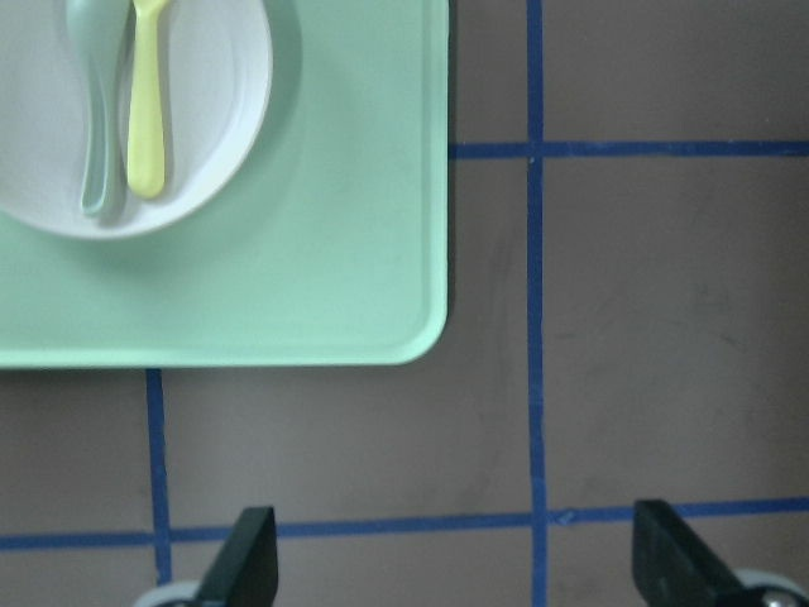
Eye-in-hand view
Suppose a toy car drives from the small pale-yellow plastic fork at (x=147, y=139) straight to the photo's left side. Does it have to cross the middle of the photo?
No.
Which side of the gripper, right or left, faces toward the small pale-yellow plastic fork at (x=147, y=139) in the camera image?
Left.
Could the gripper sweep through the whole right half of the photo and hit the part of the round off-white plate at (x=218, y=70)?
No.
